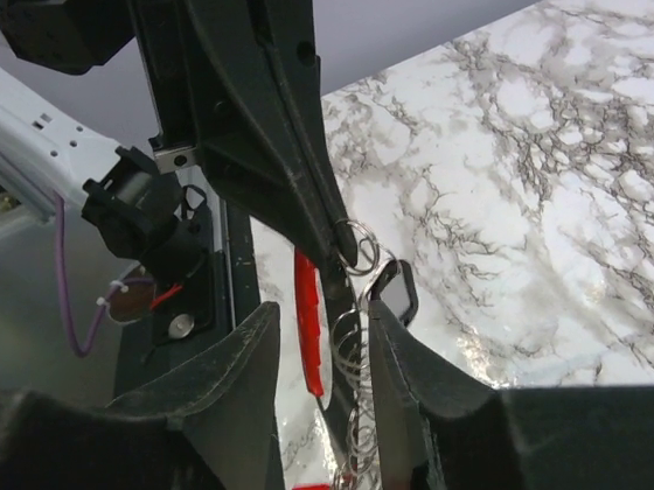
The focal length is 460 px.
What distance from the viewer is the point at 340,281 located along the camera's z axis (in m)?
0.170

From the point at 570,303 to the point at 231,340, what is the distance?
32.3cm

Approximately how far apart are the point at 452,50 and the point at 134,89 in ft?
1.522

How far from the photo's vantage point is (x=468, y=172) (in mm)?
485

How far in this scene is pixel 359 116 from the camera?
63.0 centimetres

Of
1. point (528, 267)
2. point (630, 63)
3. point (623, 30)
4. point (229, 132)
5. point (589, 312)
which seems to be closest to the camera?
point (229, 132)

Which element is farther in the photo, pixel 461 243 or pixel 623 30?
pixel 623 30

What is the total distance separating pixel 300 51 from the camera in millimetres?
173

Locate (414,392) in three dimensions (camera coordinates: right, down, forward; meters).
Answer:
(0.014, 0.025, 0.075)

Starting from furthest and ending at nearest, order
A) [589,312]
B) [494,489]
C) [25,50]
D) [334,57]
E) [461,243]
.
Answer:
1. [334,57]
2. [461,243]
3. [589,312]
4. [25,50]
5. [494,489]

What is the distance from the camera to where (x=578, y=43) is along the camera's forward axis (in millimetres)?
564

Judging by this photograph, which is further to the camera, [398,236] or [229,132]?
[398,236]

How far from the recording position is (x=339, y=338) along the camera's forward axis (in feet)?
0.564

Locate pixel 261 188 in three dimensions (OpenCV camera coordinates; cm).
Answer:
(-2.8, -2.4, 19.6)

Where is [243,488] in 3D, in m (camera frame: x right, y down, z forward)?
(-0.017, 0.050, 0.094)

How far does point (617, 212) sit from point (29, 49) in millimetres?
452

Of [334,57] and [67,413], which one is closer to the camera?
[67,413]

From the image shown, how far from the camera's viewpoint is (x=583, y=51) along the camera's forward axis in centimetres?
55.0

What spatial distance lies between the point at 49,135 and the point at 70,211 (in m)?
0.361

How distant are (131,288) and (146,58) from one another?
1.400 ft

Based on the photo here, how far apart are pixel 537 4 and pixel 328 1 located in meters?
0.308

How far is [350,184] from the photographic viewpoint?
0.540 meters

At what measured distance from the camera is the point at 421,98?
0.605 meters
